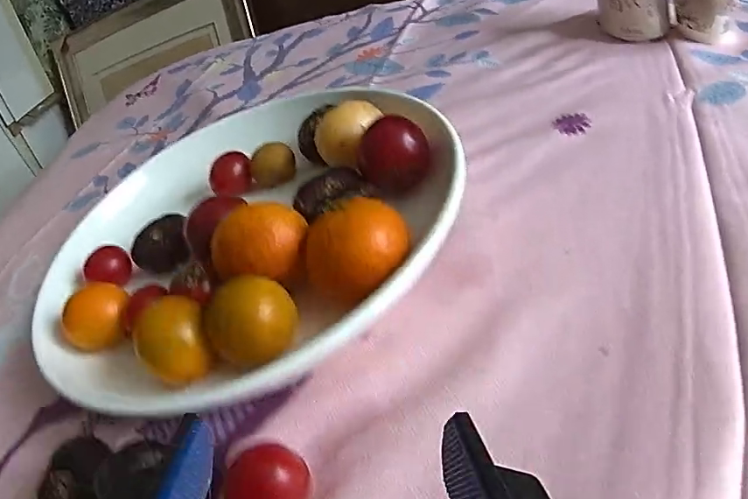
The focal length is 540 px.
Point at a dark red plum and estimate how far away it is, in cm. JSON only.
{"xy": [394, 153], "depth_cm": 26.4}
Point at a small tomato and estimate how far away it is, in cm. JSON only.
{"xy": [267, 483], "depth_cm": 17.1}
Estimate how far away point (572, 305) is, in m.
0.206
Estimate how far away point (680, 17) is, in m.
0.331
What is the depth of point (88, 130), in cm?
63.1
